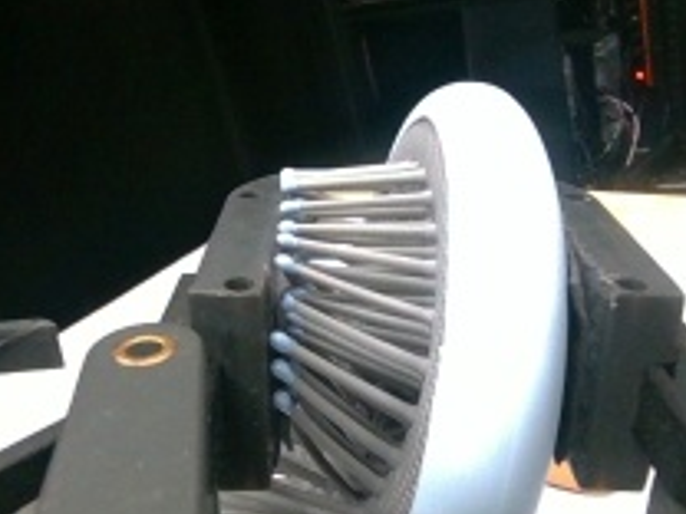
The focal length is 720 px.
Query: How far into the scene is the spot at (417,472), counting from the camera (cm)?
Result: Approx. 7.8 cm.
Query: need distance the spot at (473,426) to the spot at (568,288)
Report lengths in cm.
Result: Approx. 2.3 cm.
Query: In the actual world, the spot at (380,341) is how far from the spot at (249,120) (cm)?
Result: Approx. 143.2 cm.
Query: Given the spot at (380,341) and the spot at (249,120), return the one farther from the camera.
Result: The spot at (249,120).
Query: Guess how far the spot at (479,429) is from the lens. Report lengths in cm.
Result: Approx. 7.7 cm.
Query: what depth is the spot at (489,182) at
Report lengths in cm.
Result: Approx. 8.7 cm.
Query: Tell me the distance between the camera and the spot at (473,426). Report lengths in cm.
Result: Approx. 7.7 cm.
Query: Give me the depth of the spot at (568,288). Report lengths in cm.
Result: Approx. 8.9 cm.
